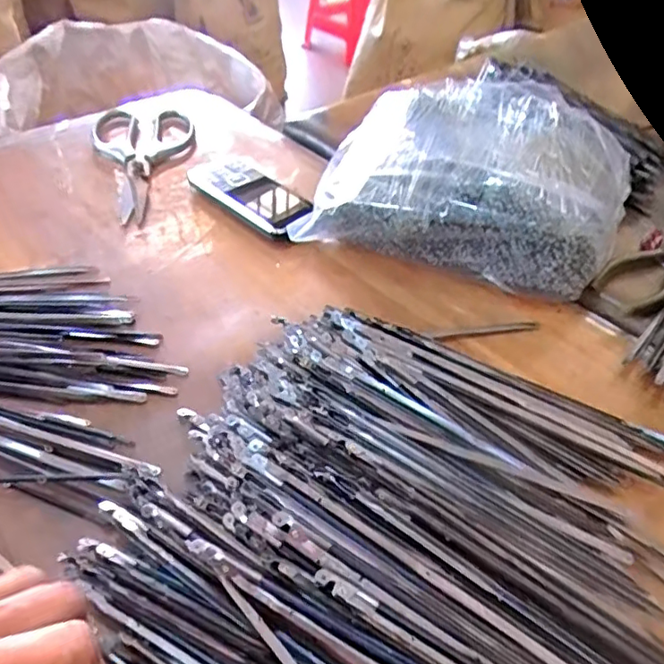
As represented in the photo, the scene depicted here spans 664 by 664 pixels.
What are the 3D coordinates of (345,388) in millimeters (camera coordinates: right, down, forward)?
(7, 31, 318)

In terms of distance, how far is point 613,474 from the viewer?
32.7 cm

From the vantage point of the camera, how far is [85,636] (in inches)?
7.98

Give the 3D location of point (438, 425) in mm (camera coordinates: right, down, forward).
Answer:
(56, 49, 309)

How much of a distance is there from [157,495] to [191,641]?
0.238ft

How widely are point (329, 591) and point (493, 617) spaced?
0.07m

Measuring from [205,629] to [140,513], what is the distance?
0.209ft

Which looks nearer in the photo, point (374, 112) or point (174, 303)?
point (174, 303)

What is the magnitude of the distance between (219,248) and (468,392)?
0.776 ft

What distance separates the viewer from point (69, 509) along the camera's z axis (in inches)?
11.57

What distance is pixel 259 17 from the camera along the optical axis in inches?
77.22

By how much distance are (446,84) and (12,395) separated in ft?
1.47

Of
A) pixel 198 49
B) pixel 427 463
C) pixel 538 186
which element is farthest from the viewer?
pixel 198 49

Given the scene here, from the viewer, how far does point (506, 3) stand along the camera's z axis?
152.2cm

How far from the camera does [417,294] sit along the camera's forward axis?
443 millimetres

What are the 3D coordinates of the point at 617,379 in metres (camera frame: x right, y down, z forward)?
(0.192, 0.032, 0.395)

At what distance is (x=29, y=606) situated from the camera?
210 millimetres

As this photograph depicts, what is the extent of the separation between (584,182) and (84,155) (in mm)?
444

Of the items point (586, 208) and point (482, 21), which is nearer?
point (586, 208)

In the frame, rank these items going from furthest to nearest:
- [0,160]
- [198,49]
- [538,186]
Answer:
[198,49] > [0,160] > [538,186]

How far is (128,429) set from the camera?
1.094 feet

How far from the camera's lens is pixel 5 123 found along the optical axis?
0.68 m

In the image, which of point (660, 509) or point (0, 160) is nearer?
point (660, 509)
